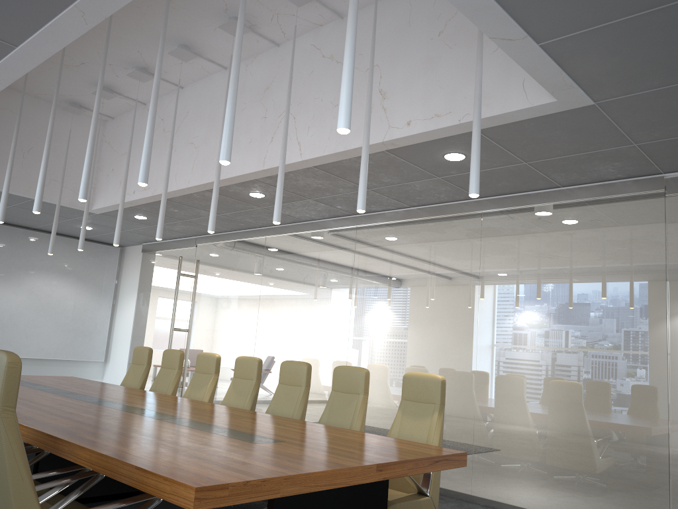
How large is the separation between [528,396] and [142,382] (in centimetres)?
514

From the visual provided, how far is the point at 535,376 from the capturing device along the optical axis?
6.33 m

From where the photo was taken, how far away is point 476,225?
7.14 m

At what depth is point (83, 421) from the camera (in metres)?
4.22

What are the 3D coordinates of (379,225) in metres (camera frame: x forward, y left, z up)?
(8.17, -0.57, 0.40)

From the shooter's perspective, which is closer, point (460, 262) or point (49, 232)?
point (460, 262)

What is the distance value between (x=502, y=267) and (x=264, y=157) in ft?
9.90

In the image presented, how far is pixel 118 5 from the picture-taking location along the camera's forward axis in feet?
11.7

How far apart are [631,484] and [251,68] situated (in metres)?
6.05

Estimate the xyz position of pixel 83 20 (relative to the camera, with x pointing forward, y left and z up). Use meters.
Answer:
(3.78, 1.65, 1.50)

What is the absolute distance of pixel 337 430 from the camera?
4.82 meters

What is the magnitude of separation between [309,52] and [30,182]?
5.04 m

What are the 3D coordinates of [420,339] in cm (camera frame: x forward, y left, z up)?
(740, -102, -106)

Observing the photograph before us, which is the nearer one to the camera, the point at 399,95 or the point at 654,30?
the point at 654,30

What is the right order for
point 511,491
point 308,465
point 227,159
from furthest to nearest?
point 511,491
point 227,159
point 308,465

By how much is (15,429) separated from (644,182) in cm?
577

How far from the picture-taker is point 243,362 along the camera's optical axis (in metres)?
6.86

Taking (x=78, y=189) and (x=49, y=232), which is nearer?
(x=78, y=189)

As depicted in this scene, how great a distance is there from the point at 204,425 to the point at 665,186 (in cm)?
487

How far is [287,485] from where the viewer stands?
2.93 metres

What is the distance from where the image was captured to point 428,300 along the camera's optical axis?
742 centimetres

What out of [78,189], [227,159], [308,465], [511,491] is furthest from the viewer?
[78,189]

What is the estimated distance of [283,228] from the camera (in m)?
9.50
